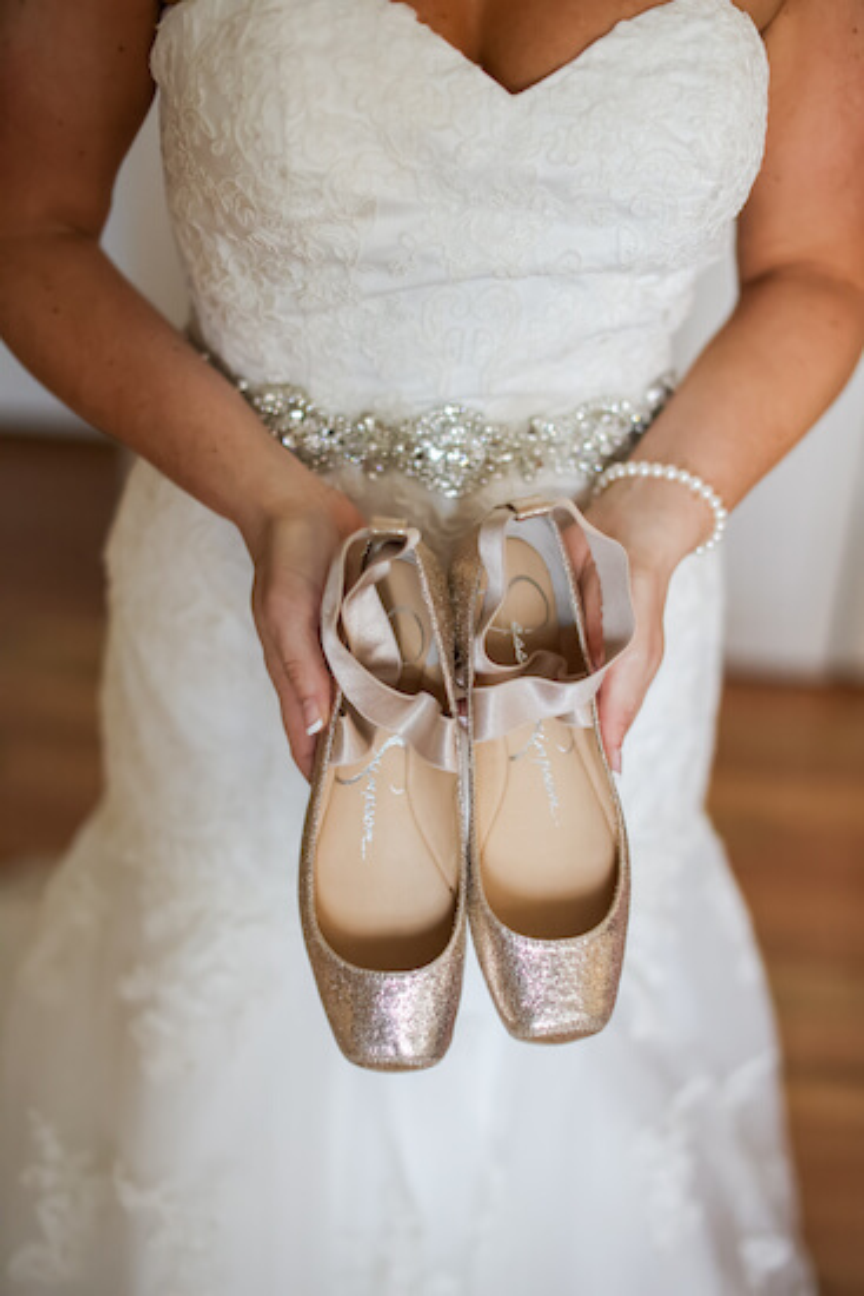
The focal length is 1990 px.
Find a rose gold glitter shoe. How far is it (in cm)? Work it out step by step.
Location: (389, 807)
Endpoints: (384, 519), (389, 1066)
Size in pixels = √((389 − 384)² + (1066 − 519)²) = 547 px
Physical size ≈ 24.5 cm
Distance from the camera = focal length × physical size ÷ size in pixels = 1990 × 24.5 ÷ 547 = 89.1 cm
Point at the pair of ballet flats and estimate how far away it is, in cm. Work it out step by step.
Location: (464, 785)
Endpoints: (432, 1063), (497, 507)
Size in pixels = √((497 − 432)² + (1063 − 507)²) = 560 px
Physical size ≈ 25.2 cm
Distance from the camera = focal length × physical size ÷ size in pixels = 1990 × 25.2 ÷ 560 = 89.5 cm
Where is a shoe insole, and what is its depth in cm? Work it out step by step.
Location: (391, 821)
Endpoints: (382, 967), (410, 561)
Size in pixels = √((410 − 382)² + (967 − 561)²) = 407 px
Physical size ≈ 18.6 cm
Distance from the camera = focal length × physical size ÷ size in pixels = 1990 × 18.6 ÷ 407 = 90.9 cm
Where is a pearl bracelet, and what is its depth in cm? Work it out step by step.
Location: (672, 477)
Endpoints: (610, 465), (726, 517)
Size in pixels = √((726 − 610)² + (517 − 465)²) = 127 px
Physical size ≈ 5.9 cm
Distance from the camera = focal length × physical size ÷ size in pixels = 1990 × 5.9 ÷ 127 = 92.4 cm
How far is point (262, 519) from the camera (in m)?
0.897
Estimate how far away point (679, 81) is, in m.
0.869
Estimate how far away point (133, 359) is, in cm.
92.8
